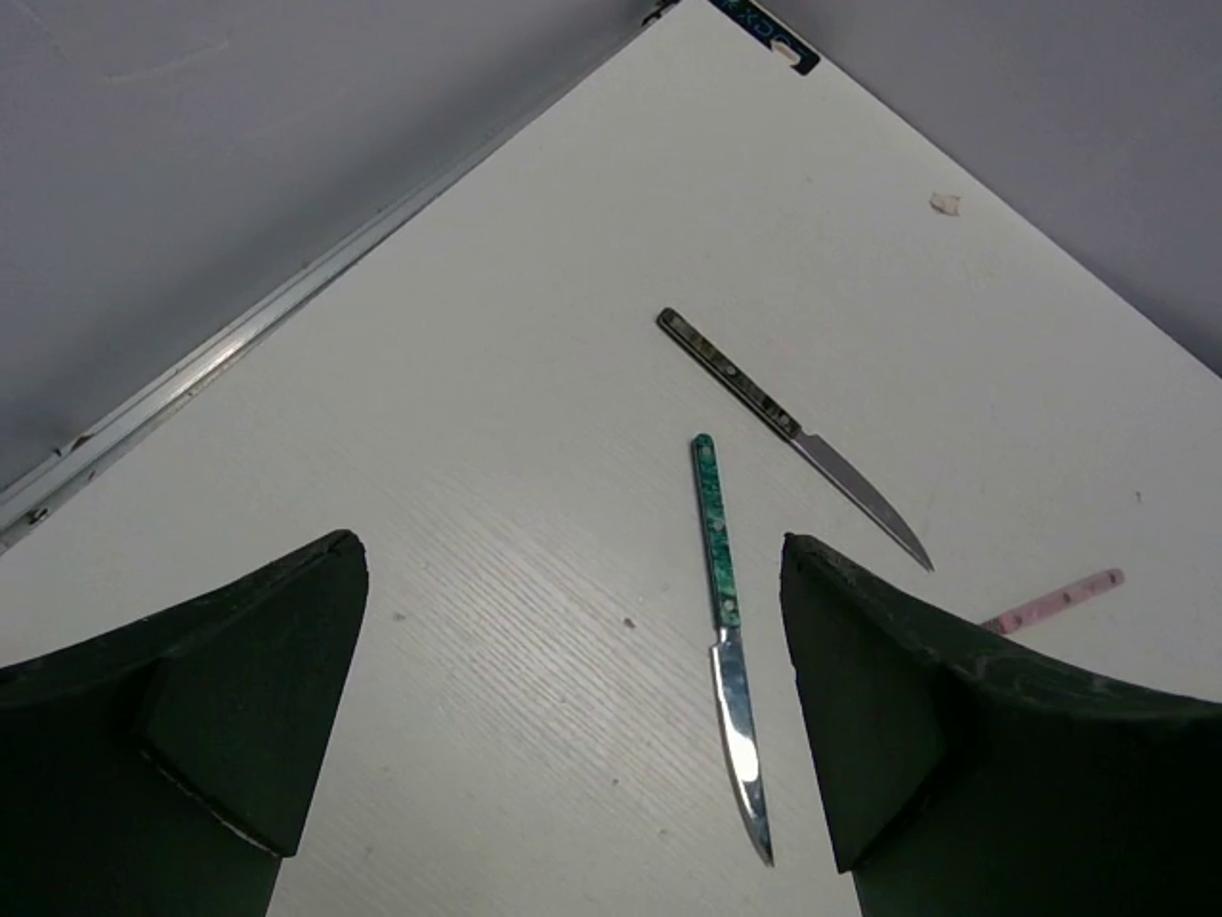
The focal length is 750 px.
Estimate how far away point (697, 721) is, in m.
0.397
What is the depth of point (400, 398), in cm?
41.6
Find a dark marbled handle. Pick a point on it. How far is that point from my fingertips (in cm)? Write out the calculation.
Where the fingertips would meet: pixel (569, 550), depth ~ 14.9 cm
Dark marbled handle: pixel (673, 323), depth ~ 47.8 cm
Ahead = object depth - fingertip depth = 47.8 - 14.9 = 32.9 cm
Right of the fingertips ~ 5.4 cm
Down from the fingertips ~ -10.7 cm
Straight-line distance = sqrt(ahead**2 + right**2 + down**2) = sqrt(32.9**2 + 5.4**2 + (-10.7)**2) = 35.0 cm
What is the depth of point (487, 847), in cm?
35.0
